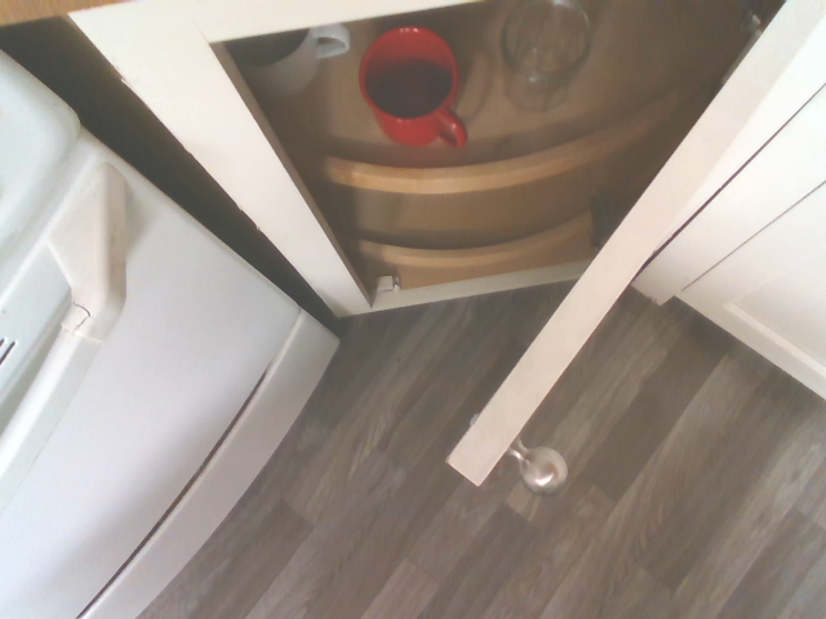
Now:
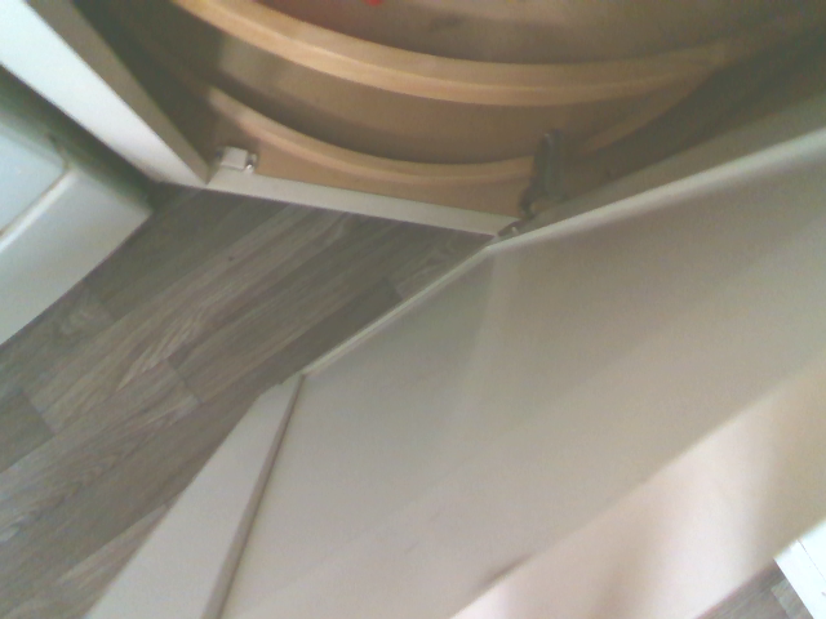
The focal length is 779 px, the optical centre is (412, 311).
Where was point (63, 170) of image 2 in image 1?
[298, 311]
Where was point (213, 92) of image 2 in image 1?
[362, 243]
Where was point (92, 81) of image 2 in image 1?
[322, 240]
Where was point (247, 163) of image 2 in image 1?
[394, 284]
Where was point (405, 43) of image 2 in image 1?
[484, 160]
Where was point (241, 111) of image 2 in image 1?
[383, 248]
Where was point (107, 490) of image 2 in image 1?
[363, 558]
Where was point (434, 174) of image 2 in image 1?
[525, 246]
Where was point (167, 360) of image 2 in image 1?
[376, 447]
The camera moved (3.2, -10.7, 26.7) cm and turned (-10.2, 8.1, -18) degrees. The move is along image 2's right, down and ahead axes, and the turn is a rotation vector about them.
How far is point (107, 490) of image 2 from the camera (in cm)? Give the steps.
Match in image 1: (363, 558)
Lens distortion: small
With the camera's turn undone = (363, 558) rotated by (10.2, -8.1, 18) degrees = (204, 375)
Disparity in y = 375 - 490 = -115 px
Pixels from centre = 375 - 311 = 64 px
Depth = (focal length * move down - pixels from centre * move ahead) / disparity = (779 * (-10.7) - 64 * 26.7) / (-115) = (-8335.3 - 1708.8) / (-115) = -10044.1 / (-115) = 87.3 cm
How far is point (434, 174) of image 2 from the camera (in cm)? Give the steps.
Match in image 1: (525, 246)
Lens distortion: small
With the camera's turn undone = (525, 246) rotated by (10.2, -8.1, 18) degrees = (454, 128)
Disparity in y = 128 - 174 = -46 px
Pixels from centre = 128 - 311 = -183 px
Depth = (focal length * move down - pixels from centre * move ahead) / disparity = (779 * (-10.7) - (-183) * 26.7) / (-46) = (-8335.3 - (-4886.1)) / (-46) = -3449.2 / (-46) = 75.0 cm
